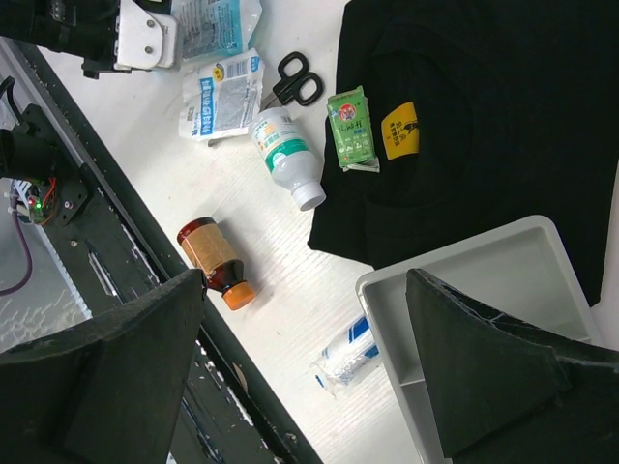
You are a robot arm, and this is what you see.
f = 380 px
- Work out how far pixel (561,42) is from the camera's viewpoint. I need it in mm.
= 281
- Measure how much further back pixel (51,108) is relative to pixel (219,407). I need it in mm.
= 141
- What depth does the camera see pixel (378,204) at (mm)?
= 324
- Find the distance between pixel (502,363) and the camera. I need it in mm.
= 77
